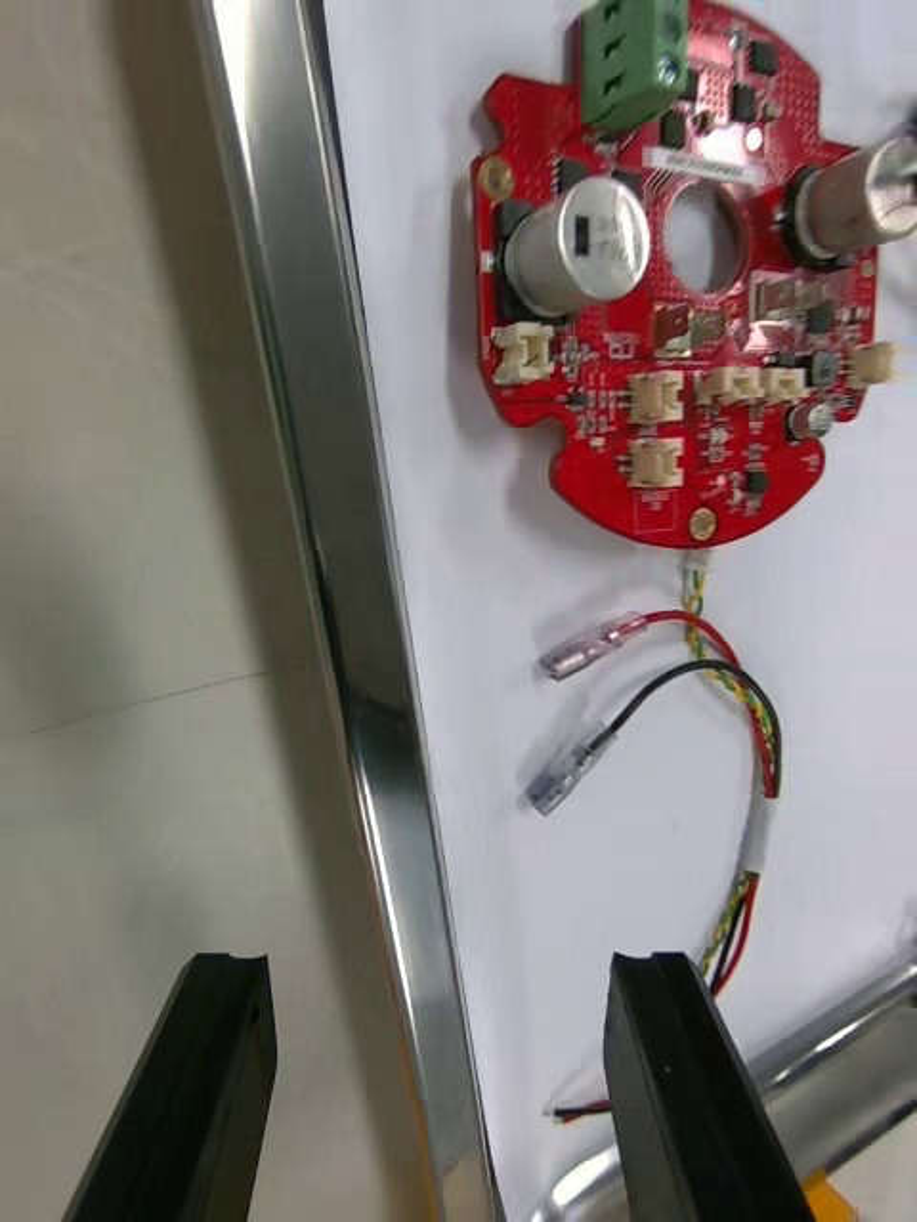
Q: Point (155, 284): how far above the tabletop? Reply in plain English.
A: Measured up from the tabletop, point (155, 284) is at 0.0cm.
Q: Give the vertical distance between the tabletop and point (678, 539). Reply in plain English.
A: Relative to the tabletop, the height of point (678, 539) is 1.6cm.
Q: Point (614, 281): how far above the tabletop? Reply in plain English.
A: Point (614, 281) is 1.9cm above the tabletop.
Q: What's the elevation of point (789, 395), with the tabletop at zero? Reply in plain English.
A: Measured up from the tabletop, point (789, 395) is at 1.6cm.
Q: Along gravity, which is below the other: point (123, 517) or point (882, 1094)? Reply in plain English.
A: The one that's lower is point (123, 517).
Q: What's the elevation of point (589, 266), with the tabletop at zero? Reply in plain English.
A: Relative to the tabletop, the height of point (589, 266) is 1.8cm.
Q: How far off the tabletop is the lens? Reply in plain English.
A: The lens's height over the tabletop is 12.3cm.
